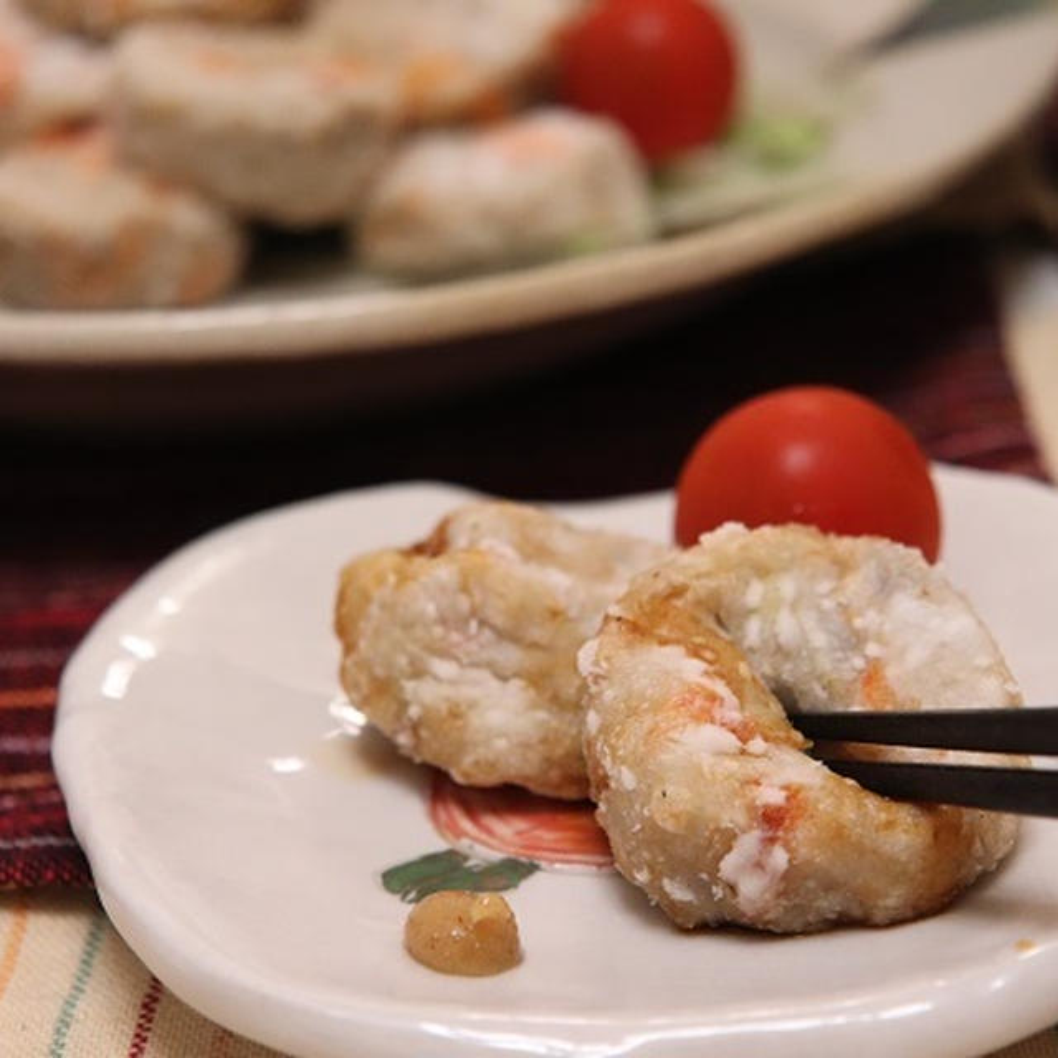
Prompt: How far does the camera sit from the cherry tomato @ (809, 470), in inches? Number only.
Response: 12.2

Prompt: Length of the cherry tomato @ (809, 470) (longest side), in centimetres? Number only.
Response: 2.7

